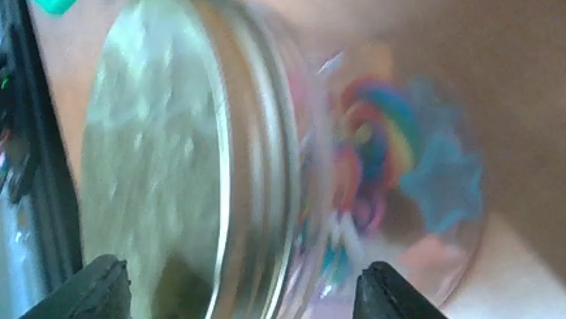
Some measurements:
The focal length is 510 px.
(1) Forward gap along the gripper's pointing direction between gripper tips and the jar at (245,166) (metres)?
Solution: 0.011 m
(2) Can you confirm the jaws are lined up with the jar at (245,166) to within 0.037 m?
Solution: Yes
